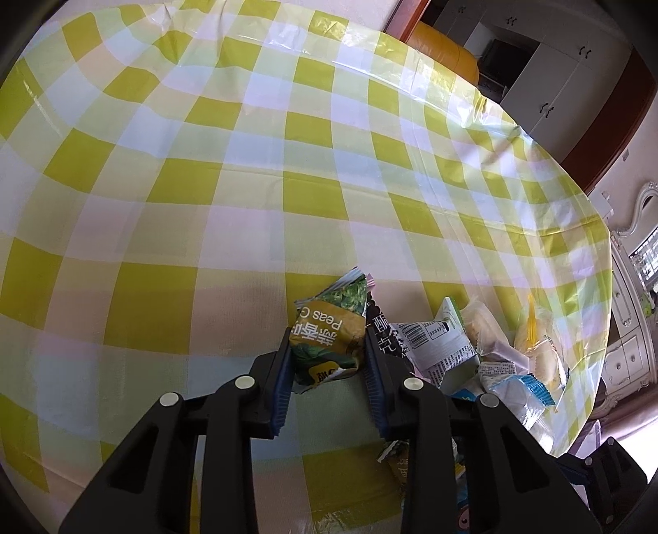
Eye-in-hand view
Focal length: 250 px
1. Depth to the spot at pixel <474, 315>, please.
about 7.1 inches
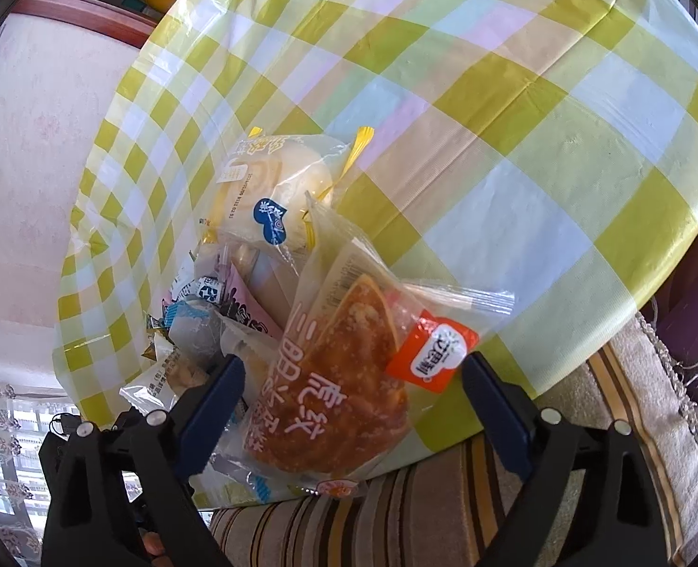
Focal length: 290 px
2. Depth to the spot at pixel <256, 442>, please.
about 3.7 inches
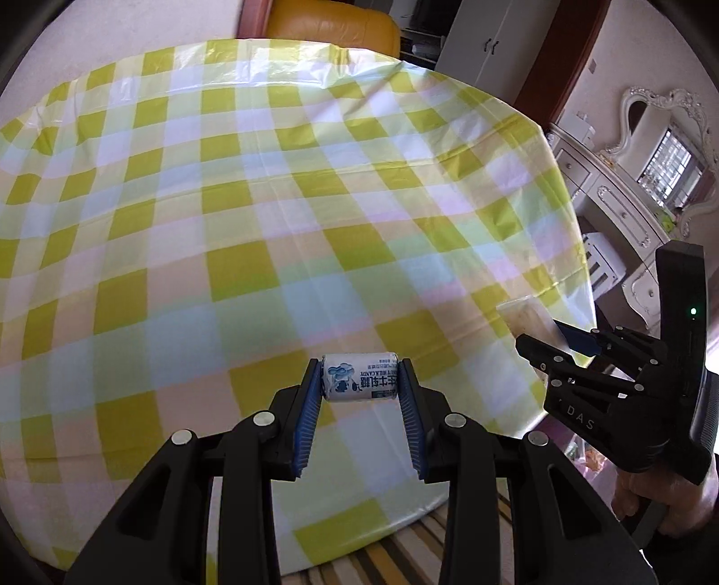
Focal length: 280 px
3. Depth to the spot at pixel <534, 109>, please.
about 41.2 inches
